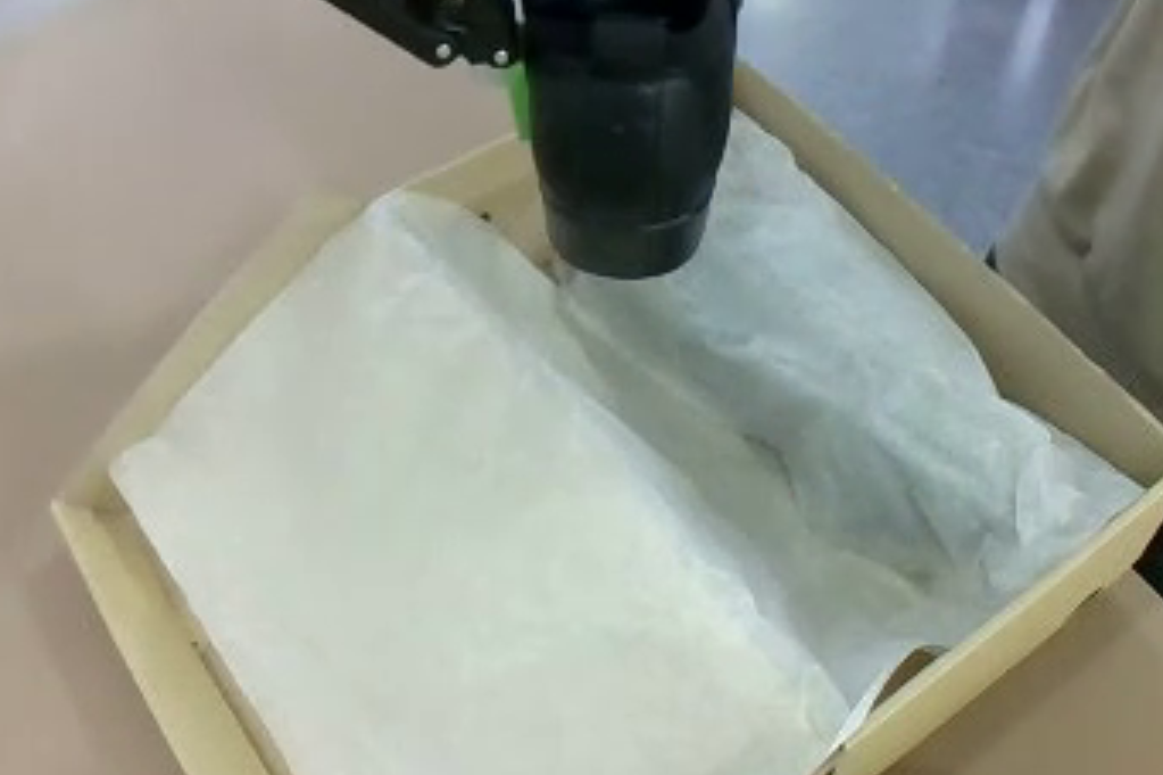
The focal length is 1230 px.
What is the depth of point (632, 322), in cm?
59.1
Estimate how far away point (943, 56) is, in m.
2.281
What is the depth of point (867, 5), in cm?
236.9
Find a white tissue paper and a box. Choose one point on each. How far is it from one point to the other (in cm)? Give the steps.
White tissue paper: pixel (554, 568), depth ≈ 47.5 cm
Box: pixel (1038, 367), depth ≈ 56.2 cm
Gap in the image plane ≈ 23.4 cm
Depth gap = 56.2 - 47.5 = 8.7 cm
Distance = sqrt(gap in the image plane^2 + depth gap^2) = sqrt(23.4^2 + 8.7^2) = 25.0 cm
